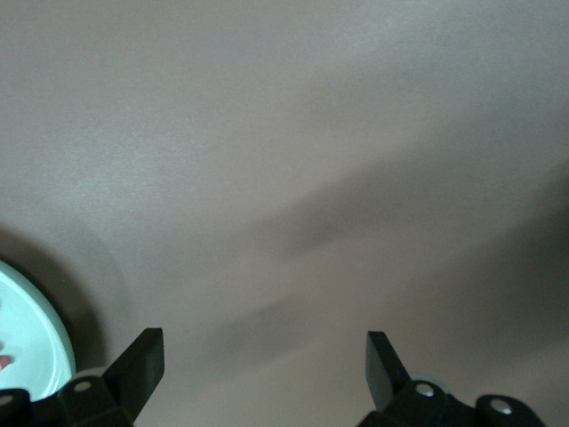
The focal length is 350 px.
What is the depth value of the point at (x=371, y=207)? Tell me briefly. Maybe 23.5 cm.
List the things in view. Black gripper fingers, round pale turquoise object, plain greyish surface
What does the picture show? A black two-fingered gripper is over a plain greyish surface, with part of a round, pale turquoise object at the left edge.
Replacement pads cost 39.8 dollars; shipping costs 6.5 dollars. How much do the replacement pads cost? The replacement pads cost 39.8 dollars.
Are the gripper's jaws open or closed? Open
